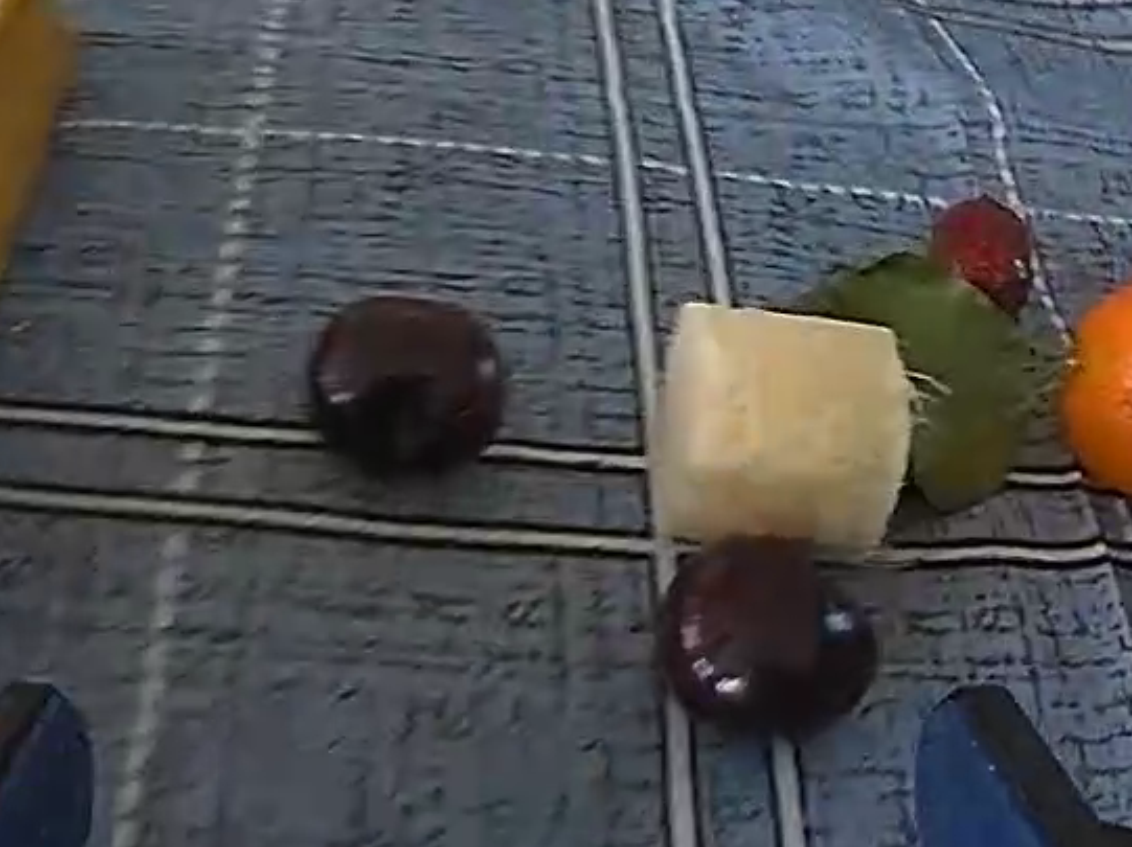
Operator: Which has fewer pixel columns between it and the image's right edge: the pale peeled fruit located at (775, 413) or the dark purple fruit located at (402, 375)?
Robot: the pale peeled fruit
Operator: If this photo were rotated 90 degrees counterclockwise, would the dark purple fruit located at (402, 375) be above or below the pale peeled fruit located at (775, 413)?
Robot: below
